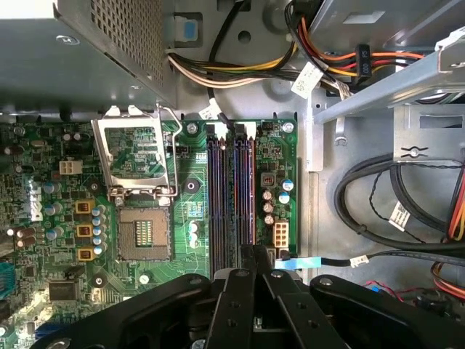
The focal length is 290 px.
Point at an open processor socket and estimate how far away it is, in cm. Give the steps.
Position in the image: (143, 230)
Opposite edges: (119, 234), (170, 234)
Apparent size = 170 - 119 = 51 px
Actual size ~ 3.9 cm
Distance = focal length * actual size / apparent size = 290 * 3.9 / 51 = 22.2 cm
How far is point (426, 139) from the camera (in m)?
0.174
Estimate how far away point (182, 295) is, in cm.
10.1
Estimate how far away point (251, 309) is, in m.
0.088
